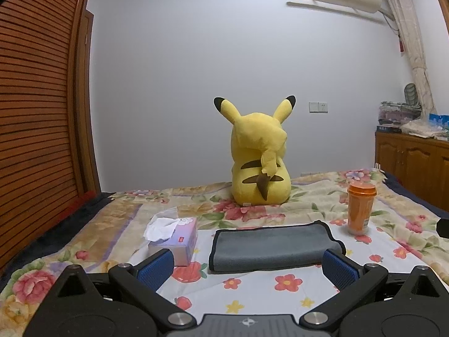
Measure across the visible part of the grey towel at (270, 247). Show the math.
True span ≈ 30.0 cm
Opposite edges: (210, 253), (340, 241)
Span in pixels = √((340 - 210)² + (253 - 241)²) = 131 px
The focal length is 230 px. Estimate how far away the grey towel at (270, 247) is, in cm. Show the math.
Depth = focal length · true span / span in pixels = 230 · 30.0 / 131 = 52.7 cm
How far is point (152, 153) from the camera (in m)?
1.774
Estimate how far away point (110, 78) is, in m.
1.520
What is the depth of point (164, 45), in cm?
150.1
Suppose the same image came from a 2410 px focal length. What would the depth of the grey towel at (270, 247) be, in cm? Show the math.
Depth = focal length · true span / span in pixels = 2410 · 30.0 / 131 = 551.9 cm
